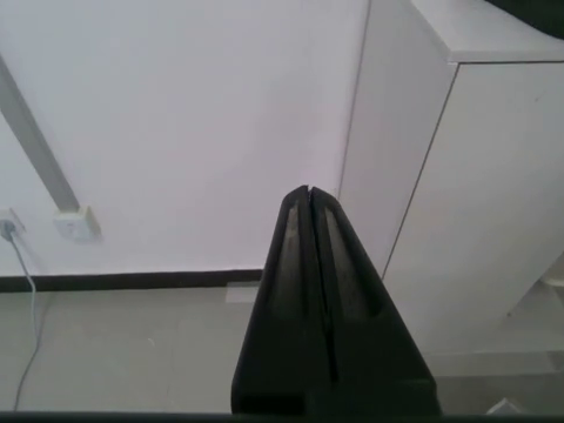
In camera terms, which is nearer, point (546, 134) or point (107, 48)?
point (546, 134)

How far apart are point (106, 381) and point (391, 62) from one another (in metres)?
0.806

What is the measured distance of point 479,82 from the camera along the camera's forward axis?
0.300 m

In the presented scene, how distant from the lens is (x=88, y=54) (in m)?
0.530

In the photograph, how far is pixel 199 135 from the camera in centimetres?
63.4

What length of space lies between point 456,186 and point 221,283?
0.664 metres

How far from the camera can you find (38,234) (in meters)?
0.773

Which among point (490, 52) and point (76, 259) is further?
point (76, 259)

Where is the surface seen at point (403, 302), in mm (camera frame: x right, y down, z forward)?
(175, 133, 553)

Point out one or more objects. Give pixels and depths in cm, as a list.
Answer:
- grey floor [115, 351]: 82.4 cm

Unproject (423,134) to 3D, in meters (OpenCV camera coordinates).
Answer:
(0.128, -0.070, 0.349)

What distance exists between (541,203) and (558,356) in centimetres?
57.1

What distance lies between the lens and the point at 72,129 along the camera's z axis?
0.610 meters

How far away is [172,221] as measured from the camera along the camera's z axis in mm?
770

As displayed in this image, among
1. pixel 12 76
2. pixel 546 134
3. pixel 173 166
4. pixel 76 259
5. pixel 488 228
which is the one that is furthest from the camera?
pixel 76 259

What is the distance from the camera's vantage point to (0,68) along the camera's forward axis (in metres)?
0.531

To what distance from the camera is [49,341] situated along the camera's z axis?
833mm

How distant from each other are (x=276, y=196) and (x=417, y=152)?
40.1 centimetres
